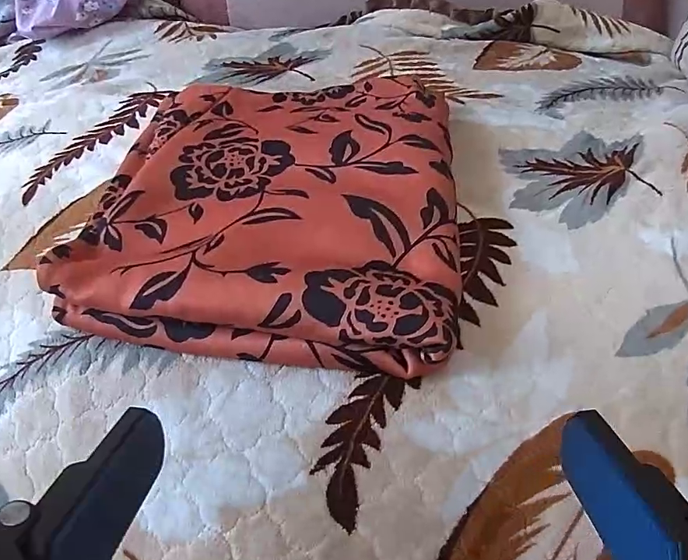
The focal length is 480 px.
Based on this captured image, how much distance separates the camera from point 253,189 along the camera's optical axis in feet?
0.975

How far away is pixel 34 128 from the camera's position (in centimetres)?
46.2

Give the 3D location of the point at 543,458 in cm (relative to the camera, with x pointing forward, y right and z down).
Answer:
(21.3, 9.9, 9.0)

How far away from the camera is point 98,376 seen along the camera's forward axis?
0.247 meters

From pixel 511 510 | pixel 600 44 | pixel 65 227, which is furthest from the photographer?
pixel 600 44

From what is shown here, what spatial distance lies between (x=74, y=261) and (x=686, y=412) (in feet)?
1.185

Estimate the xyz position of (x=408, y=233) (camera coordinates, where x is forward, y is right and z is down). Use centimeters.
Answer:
(26.5, 3.6, -2.6)

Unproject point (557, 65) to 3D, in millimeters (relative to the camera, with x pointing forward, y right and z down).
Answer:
(533, 277, -278)

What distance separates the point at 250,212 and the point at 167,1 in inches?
24.41

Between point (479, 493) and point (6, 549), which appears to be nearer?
point (6, 549)

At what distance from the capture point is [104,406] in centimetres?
23.5

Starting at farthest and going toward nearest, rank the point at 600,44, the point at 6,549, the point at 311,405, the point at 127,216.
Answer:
the point at 600,44 → the point at 127,216 → the point at 311,405 → the point at 6,549

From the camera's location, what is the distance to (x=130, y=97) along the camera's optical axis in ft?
1.603

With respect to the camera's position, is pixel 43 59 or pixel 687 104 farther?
pixel 43 59

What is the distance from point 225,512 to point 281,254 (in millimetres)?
134

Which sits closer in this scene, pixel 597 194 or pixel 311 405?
pixel 311 405

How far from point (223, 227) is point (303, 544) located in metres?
0.175

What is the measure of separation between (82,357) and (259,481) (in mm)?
134

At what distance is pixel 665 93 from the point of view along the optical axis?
482mm

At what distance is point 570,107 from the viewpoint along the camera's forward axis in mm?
449

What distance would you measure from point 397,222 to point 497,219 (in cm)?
11.0

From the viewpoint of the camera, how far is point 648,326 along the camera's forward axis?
10.27 inches

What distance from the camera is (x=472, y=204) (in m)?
0.351
